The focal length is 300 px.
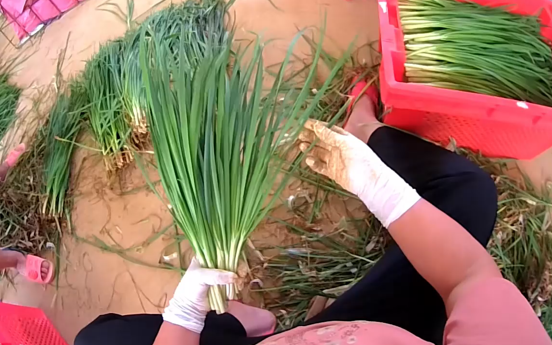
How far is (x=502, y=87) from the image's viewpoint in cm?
51.7

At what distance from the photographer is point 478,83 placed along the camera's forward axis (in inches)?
20.61

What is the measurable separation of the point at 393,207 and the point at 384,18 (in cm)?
40.7

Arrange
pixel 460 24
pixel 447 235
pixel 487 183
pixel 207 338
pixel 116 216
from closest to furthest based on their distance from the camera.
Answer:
pixel 447 235 < pixel 487 183 < pixel 460 24 < pixel 207 338 < pixel 116 216

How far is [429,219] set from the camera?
35.4 centimetres

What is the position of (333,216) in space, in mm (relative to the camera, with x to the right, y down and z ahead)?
(145, 110, 732)

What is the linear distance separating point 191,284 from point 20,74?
5.519 feet

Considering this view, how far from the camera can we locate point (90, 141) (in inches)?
35.30

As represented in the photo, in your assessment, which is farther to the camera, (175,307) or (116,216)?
(116,216)

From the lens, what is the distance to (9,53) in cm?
124.1

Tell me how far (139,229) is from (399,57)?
2.609 ft

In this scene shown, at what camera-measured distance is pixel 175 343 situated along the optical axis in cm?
36.3

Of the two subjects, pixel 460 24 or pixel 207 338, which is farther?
pixel 207 338

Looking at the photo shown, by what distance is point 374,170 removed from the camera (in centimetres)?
39.5

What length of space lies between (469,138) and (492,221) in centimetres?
33.4

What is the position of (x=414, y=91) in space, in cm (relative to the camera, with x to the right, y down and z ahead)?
(26.7, -14.7, 50.9)

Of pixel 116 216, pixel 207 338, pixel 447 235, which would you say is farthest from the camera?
pixel 116 216

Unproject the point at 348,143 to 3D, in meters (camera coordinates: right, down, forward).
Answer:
(0.102, -0.039, 0.405)

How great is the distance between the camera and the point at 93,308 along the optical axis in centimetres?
72.8

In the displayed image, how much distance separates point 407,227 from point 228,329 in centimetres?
57.8

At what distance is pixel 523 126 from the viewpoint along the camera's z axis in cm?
50.8

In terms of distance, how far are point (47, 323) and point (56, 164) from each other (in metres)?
0.574

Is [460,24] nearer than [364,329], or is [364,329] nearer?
[364,329]
